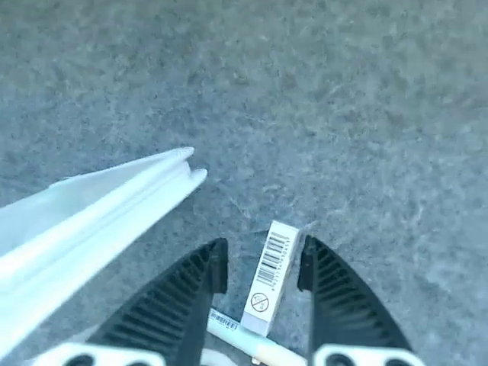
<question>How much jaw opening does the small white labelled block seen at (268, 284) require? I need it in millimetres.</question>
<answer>roughly 16 mm</answer>
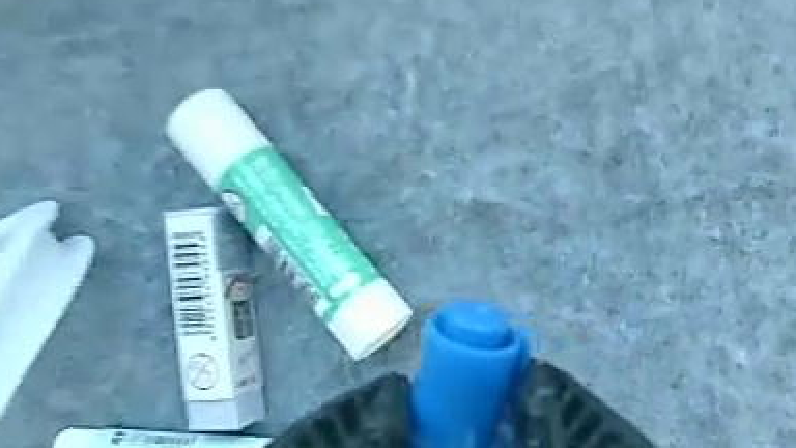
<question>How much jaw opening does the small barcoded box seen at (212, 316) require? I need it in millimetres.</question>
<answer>roughly 21 mm</answer>
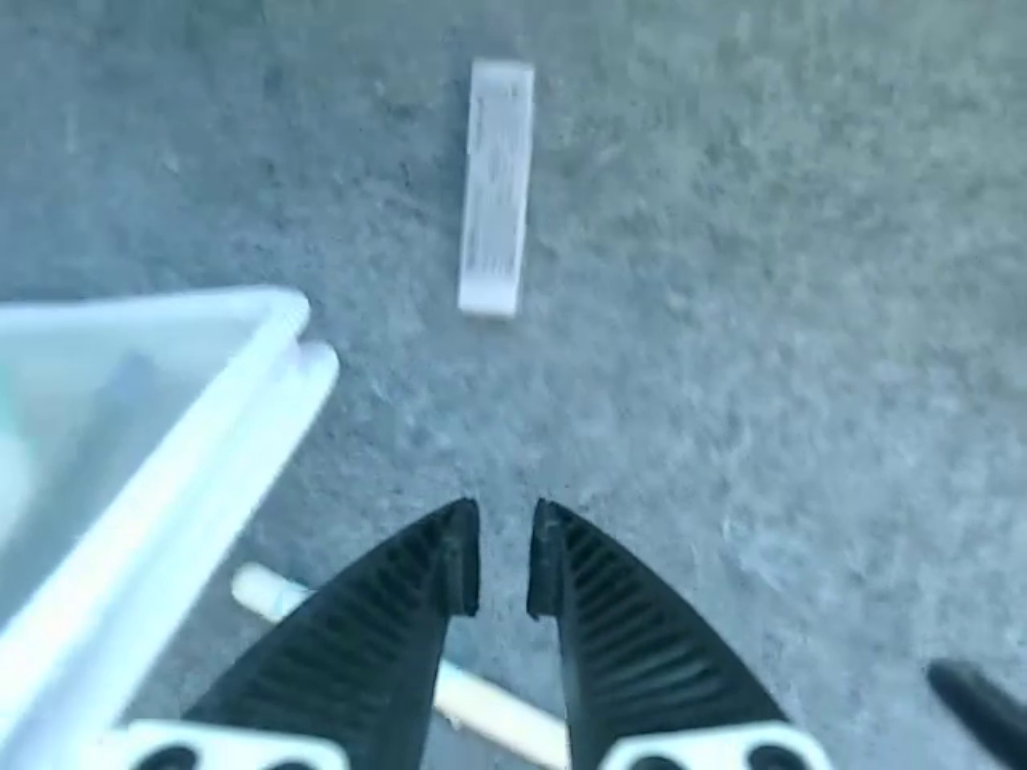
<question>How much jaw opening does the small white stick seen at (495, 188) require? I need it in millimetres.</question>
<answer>roughly 17 mm</answer>
